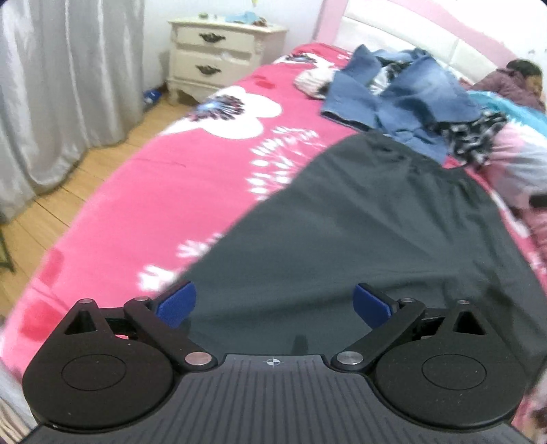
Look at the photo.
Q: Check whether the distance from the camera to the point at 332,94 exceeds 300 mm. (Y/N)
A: Y
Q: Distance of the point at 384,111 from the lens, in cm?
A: Approximately 52.4 cm
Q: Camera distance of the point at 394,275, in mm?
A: Approximately 258 mm
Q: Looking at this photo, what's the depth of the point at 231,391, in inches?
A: Approximately 1.9 in
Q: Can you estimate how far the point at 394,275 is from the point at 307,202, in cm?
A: Approximately 13.1 cm
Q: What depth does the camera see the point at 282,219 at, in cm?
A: Approximately 27.8 cm
